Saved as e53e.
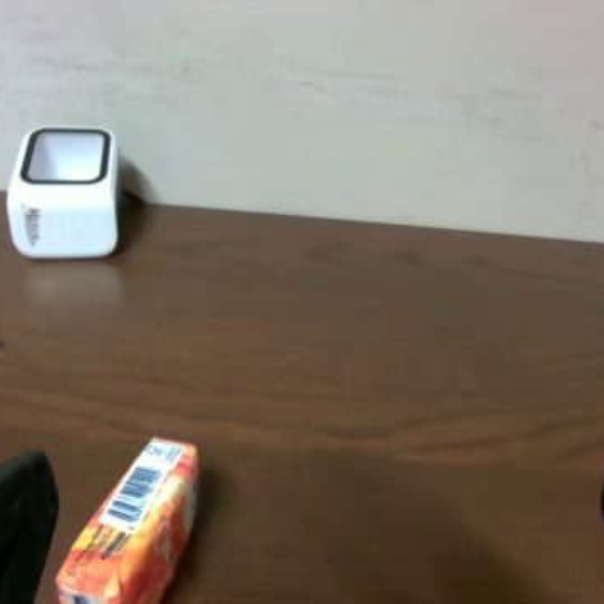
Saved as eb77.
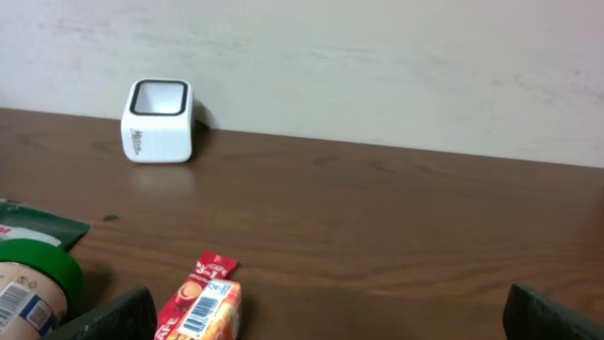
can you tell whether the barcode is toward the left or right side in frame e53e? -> Left
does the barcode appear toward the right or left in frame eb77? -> Left
